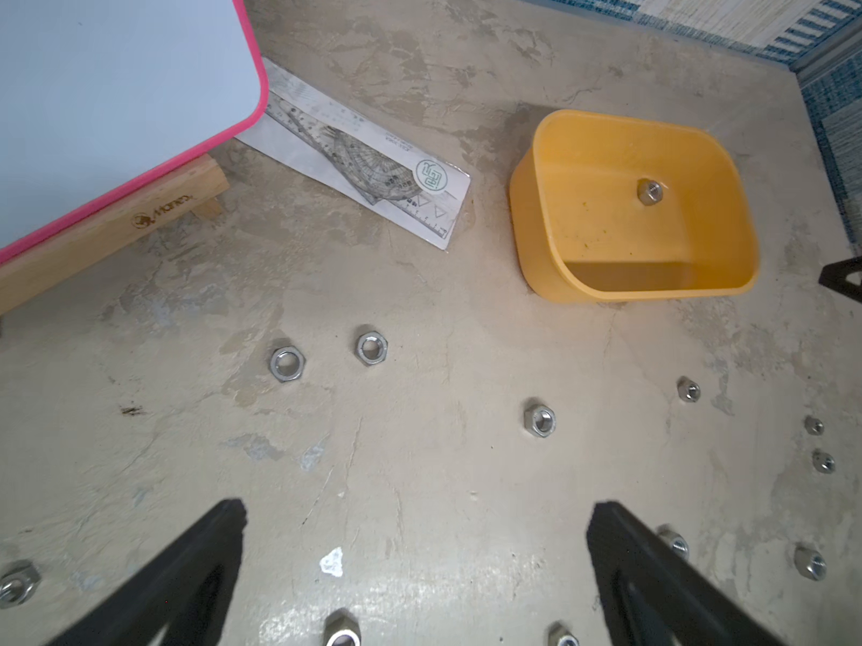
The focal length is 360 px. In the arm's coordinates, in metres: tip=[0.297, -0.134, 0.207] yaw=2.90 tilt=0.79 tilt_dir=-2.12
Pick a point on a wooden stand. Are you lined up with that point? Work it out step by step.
Wooden stand: at (9, 292)
Spot straight below the gripper: (348, 456)
Error right in the picture: about -0.188 m
Error up in the picture: about 0.085 m
Picture right, in the arm's axes = (cos(yaw), sin(yaw)) = (cos(2.90), sin(2.90)) = (-0.971, 0.239)
Picture up, in the arm's axes = (-sin(yaw), cos(yaw)) = (-0.239, -0.971)
Move = error right * picture right + error up * picture up = -0.188 * (-0.971, 0.239) + 0.085 * (-0.239, -0.971) = (0.162, -0.127) m
Goal = tip + move = (0.297, -0.134) + (0.162, -0.127) = (0.459, -0.261) m
Distance to move = sqrt(0.162^2 + (-0.127)^2) = 0.206 m
Lined up (within 0.02 m)? 0.206 >= 0.02, so no
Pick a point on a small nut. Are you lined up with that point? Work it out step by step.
Small nut: at (541, 420)
Spot straight below the gripper: (348, 456)
Error right in the picture: about 0.165 m
Error up in the picture: about 0.024 m
Picture right, in the arm's axes = (cos(yaw), sin(yaw)) = (cos(2.90), sin(2.90)) = (-0.971, 0.239)
Picture up, in the arm's axes = (-sin(yaw), cos(yaw)) = (-0.239, -0.971)
Move = error right * picture right + error up * picture up = 0.165 * (-0.971, 0.239) + 0.024 * (-0.239, -0.971) = (-0.166, 0.016) m
Goal = tip + move = (0.297, -0.134) + (-0.166, 0.016) = (0.131, -0.118) m
Distance to move = sqrt((-0.166)^2 + 0.016^2) = 0.167 m
Lined up (within 0.02 m)? 0.167 >= 0.02, so no
